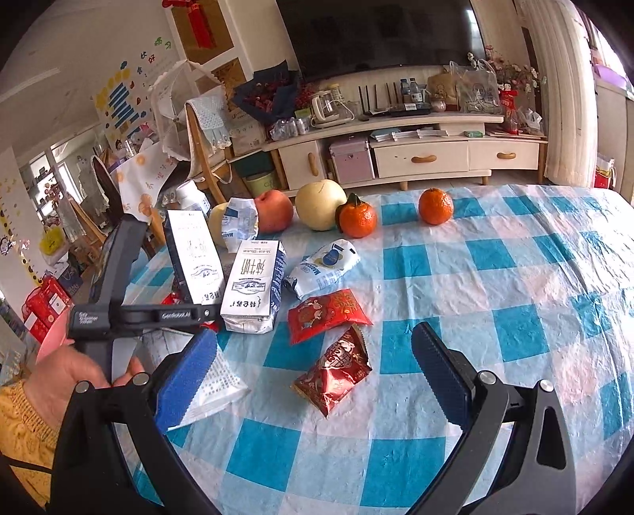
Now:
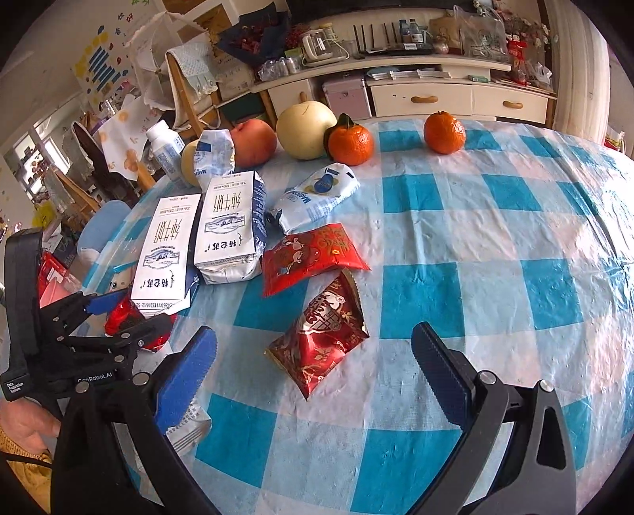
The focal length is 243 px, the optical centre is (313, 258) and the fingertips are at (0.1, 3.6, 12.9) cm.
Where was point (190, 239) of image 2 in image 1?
[217, 293]
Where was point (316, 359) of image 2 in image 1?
[333, 388]
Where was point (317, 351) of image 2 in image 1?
[334, 382]
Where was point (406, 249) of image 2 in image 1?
[400, 308]
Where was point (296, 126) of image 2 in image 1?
[313, 202]
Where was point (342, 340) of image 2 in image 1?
[352, 374]
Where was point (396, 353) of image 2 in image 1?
[392, 384]
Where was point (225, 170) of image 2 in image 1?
[249, 236]
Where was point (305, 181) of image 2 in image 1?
[315, 254]
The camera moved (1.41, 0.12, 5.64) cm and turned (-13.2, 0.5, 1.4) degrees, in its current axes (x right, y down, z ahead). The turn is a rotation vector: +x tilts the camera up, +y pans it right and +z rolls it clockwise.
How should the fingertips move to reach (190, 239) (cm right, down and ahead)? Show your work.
In image 1: (217, 293)
Lens distortion: too large to triangulate
Estimated depth ≈ 20.5 cm
Right of the camera ≈ -11.5 cm
Down from the camera ≈ -1.8 cm
Offset = (right, down, depth) - fingertips = (-11.5, -1.8, 20.5) - (0.1, 3.6, 12.9) = (-11.6, -5.4, 7.6) cm
Between the fingers? no
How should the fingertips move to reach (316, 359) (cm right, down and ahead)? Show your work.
In image 1: (333, 388)
Lens distortion: too large to triangulate
Estimated depth ≈ 12.5 cm
Right of the camera ≈ 0.2 cm
Down from the camera ≈ 5.5 cm
Offset = (right, down, depth) - fingertips = (0.2, 5.5, 12.5) - (0.1, 3.6, 12.9) = (0.1, 1.9, -0.4) cm
Between the fingers? maybe
